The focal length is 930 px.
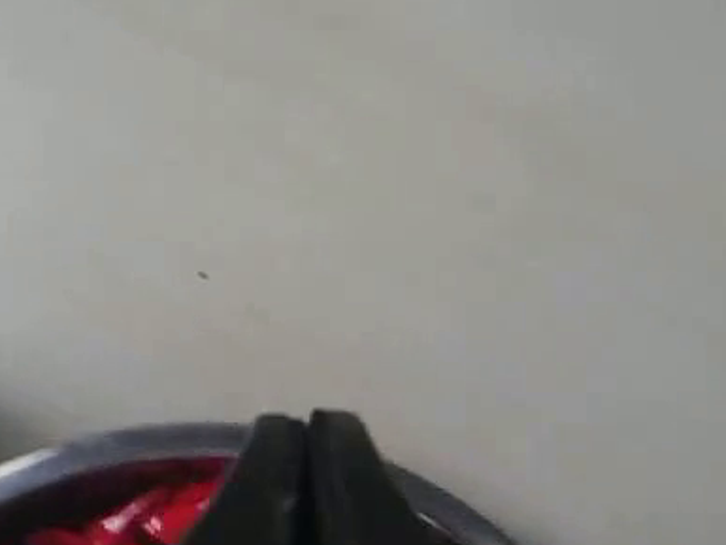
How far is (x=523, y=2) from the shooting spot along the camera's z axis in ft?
1.014

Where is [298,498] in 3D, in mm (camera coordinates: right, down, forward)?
(-6, 23, 94)

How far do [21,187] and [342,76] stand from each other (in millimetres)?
106

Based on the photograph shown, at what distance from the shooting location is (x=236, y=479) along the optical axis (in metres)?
0.096

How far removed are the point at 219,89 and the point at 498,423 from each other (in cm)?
13.4

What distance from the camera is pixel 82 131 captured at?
284 mm

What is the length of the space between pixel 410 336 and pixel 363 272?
24 mm

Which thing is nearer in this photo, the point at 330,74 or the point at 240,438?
the point at 240,438

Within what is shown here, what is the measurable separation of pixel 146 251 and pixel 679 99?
0.177m

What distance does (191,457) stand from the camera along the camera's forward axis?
0.755 feet

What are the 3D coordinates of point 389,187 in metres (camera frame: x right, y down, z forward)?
(0.008, -0.027, 0.289)

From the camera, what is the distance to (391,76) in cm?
29.8

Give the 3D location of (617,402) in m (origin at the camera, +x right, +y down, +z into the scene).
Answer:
(0.075, 0.038, 0.281)

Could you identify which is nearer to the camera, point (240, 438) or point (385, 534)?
point (385, 534)

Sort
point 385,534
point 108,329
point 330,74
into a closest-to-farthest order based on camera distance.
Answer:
point 385,534 < point 108,329 < point 330,74

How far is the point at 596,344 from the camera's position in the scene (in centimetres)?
28.5

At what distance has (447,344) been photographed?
0.280 m

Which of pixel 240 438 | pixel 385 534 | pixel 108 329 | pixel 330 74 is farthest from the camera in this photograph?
pixel 330 74

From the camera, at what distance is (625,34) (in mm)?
310

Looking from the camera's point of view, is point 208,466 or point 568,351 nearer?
point 208,466

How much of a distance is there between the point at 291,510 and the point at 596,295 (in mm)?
213

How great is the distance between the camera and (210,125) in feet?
0.946

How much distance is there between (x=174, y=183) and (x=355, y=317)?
0.069 metres
